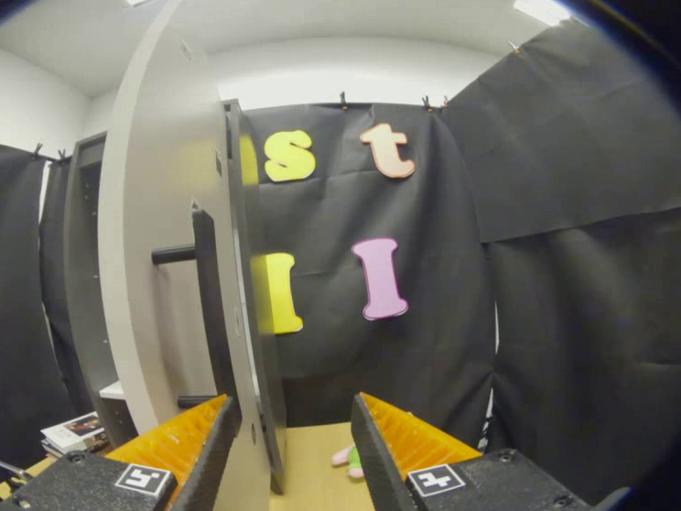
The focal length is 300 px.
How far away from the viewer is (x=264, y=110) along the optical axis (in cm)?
99.7

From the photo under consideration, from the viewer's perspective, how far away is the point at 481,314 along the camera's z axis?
90.2 centimetres

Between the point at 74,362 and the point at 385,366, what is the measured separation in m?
1.124

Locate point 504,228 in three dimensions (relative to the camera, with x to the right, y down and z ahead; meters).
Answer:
(0.531, -0.111, 0.838)

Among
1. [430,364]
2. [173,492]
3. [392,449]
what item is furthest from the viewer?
[430,364]

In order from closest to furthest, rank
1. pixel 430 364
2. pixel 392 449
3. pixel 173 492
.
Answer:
pixel 173 492
pixel 392 449
pixel 430 364

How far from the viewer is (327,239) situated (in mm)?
939

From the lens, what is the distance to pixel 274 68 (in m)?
1.159

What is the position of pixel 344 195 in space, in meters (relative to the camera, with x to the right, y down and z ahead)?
(0.018, -0.227, 0.967)

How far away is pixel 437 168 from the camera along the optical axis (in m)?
0.993

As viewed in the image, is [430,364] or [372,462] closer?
[372,462]

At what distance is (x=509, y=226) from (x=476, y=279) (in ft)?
0.762

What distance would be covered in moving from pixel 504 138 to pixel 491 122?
0.294 ft

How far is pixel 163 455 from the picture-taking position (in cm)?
6.8

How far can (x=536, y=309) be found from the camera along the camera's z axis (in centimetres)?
73.0

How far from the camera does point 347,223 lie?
37.42 inches

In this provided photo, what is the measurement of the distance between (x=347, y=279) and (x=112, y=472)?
87.9 centimetres

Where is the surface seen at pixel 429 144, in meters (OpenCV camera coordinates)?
(0.345, -0.472, 0.996)

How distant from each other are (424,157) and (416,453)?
1063mm

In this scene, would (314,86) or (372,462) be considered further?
(314,86)

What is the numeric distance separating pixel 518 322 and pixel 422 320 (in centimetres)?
33.1

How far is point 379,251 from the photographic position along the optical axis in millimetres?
927

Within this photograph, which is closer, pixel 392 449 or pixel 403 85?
pixel 392 449
